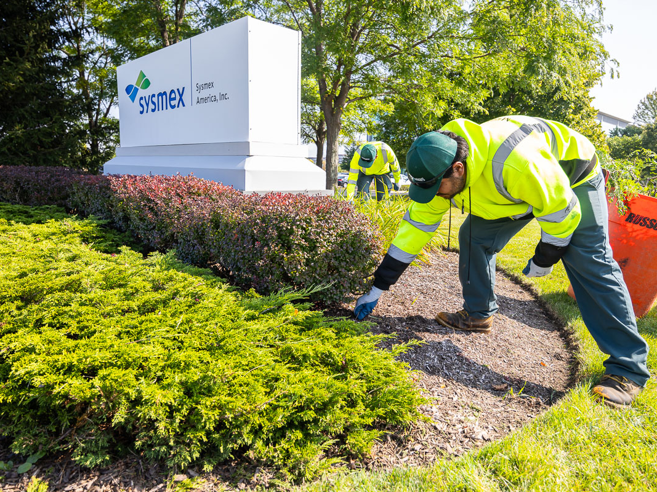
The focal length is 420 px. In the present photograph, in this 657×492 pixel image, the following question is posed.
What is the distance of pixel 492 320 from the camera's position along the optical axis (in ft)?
11.3

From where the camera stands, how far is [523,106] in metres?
22.6

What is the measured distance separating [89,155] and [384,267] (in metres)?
14.6

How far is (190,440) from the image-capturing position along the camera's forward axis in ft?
5.95

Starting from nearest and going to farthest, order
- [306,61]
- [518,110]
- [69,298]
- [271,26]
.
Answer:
[69,298]
[271,26]
[306,61]
[518,110]

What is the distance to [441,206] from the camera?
110 inches

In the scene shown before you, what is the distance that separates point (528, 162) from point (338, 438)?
1740mm

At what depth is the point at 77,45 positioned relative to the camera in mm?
14072

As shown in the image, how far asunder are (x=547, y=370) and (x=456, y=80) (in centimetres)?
1186

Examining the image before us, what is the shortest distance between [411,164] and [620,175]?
8.54 ft

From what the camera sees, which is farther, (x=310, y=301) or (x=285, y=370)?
(x=310, y=301)

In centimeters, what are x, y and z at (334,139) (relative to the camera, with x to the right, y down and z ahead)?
(22, -359, 1410)

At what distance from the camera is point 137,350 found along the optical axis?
204 centimetres

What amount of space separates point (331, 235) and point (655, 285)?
2993 millimetres

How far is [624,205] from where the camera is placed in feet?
12.1

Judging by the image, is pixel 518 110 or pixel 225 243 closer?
pixel 225 243

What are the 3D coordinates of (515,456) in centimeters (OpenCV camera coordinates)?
(85, 95, 186)

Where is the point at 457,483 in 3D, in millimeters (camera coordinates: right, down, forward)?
(541, 993, 1725)

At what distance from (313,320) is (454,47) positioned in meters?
11.6

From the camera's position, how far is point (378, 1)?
10.7m

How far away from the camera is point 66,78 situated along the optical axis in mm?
13238

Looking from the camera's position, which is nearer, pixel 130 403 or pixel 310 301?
pixel 130 403

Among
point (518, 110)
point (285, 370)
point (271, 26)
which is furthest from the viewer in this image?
point (518, 110)
